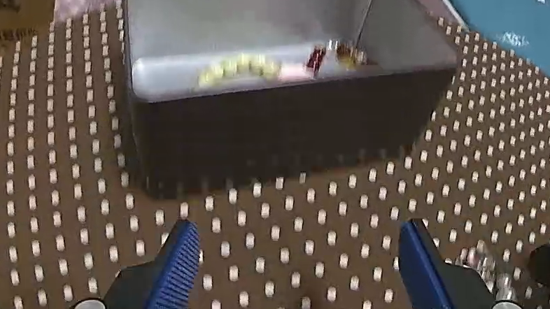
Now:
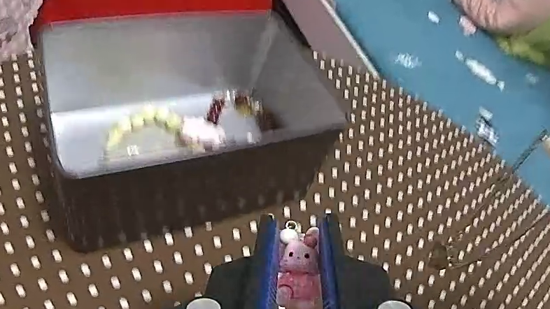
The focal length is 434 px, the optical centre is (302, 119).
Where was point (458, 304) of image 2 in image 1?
out of view
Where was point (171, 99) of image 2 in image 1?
[268, 48]
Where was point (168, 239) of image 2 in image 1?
[256, 190]
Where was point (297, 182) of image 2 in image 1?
[403, 134]
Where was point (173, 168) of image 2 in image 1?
[265, 100]
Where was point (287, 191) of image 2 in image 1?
[392, 147]
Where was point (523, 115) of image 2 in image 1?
out of view
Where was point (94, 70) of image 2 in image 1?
[184, 11]
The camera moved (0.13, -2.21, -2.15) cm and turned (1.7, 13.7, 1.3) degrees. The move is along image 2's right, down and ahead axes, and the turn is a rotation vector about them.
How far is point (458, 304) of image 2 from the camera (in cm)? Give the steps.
Same point in image 1: out of view, so can't triangulate
Depth ≈ 24.2 cm
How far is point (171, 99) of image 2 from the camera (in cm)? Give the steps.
Same point in image 1: (268, 48)
Lens distortion: small
With the camera's turn undone = (268, 48) rotated by (-1.7, -13.7, -1.3) degrees = (158, 60)
Shift in y = 60 − 99 = -39 px
Pixels from centre = 60 − 119 = -59 px
Depth = (focal length × move down − pixels from centre × move ahead) ÷ shift = (434 × (-2.21) − (-59) × (-2.15)) ÷ (-39) = (-959.14 − 126.85) ÷ (-39) = -1085.99 ÷ (-39) = 27.8 cm
